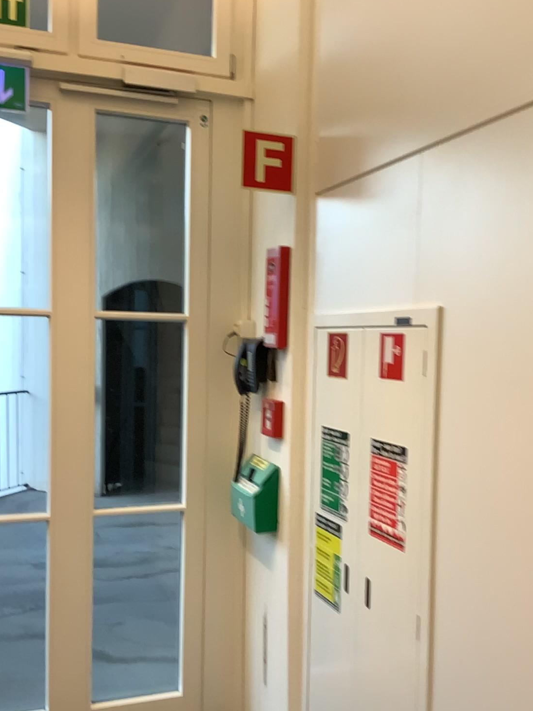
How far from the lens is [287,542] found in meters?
2.79

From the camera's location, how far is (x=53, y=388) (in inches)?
117

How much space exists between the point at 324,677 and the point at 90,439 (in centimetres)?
126

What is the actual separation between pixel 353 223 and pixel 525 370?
93 centimetres

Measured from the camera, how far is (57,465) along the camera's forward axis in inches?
117

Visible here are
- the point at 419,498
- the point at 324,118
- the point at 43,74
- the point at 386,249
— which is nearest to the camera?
the point at 419,498

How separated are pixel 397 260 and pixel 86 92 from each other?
1523mm

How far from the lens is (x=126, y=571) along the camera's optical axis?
4.84 metres

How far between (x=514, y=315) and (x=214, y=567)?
1948 millimetres

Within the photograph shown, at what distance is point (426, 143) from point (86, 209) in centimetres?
149

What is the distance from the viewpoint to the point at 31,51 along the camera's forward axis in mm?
2914

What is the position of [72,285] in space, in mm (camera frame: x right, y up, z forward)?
(-739, 263, 2993)

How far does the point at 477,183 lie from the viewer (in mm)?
1811

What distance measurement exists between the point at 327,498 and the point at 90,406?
1.06 metres

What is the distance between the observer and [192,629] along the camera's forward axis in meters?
3.19

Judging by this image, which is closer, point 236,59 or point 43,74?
point 43,74

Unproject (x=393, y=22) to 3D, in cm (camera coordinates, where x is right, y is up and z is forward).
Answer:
(35, 92, 219)

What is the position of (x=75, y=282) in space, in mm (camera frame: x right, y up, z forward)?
(-727, 278, 3004)

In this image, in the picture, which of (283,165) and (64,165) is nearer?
(283,165)

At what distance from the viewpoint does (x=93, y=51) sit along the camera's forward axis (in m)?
2.99

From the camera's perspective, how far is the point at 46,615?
3049 mm

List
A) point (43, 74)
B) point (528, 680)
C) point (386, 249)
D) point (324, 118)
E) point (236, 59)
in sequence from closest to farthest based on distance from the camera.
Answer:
point (528, 680) → point (386, 249) → point (324, 118) → point (43, 74) → point (236, 59)

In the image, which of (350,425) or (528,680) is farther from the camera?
(350,425)
